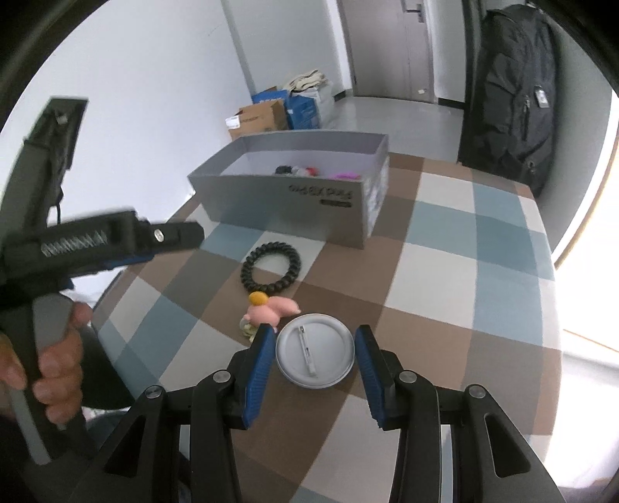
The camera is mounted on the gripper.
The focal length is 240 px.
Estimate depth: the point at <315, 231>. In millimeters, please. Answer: ~192 millimeters
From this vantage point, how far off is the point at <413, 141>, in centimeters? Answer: ~115 centimeters
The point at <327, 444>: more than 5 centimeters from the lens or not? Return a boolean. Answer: true
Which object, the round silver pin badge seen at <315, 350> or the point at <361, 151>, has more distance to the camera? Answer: the point at <361, 151>
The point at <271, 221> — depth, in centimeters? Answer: ~21 centimeters
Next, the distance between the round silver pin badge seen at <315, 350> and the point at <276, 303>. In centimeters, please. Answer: ~4 centimeters
